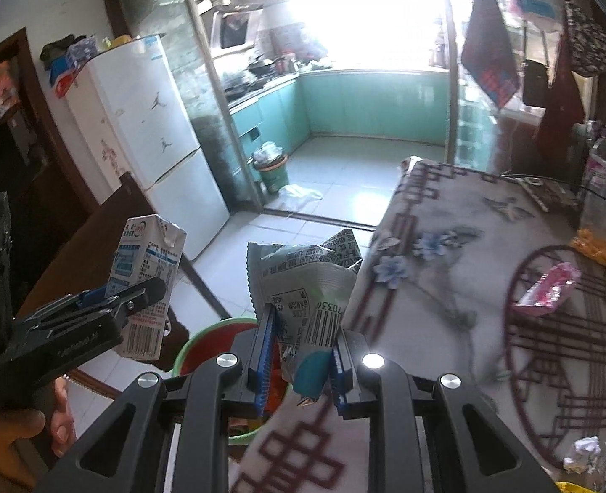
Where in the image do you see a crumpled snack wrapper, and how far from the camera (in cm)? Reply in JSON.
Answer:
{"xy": [310, 285], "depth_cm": 10.3}

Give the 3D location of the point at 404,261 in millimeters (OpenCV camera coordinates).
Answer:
(165, 24, 396)

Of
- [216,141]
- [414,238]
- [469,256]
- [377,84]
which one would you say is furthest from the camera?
[377,84]

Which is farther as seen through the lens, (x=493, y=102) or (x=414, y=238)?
(x=493, y=102)

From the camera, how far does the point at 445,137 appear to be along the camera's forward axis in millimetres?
2085

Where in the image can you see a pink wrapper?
[546, 289]

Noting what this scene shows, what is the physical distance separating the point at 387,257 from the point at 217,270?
4.360ft

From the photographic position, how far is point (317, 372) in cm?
8.6

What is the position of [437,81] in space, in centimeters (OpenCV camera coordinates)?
(120.4, -146.4, 171.9)

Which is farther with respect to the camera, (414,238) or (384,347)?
(414,238)

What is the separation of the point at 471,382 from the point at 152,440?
33.8cm

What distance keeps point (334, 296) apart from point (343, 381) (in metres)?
0.034

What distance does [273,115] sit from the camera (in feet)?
6.808

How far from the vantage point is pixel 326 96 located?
2340 mm

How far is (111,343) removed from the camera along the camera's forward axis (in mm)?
100

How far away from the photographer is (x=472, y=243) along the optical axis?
1.275 feet

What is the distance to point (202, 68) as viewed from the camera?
1.175 m

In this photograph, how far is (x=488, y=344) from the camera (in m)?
0.265

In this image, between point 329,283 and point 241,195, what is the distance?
188.3cm
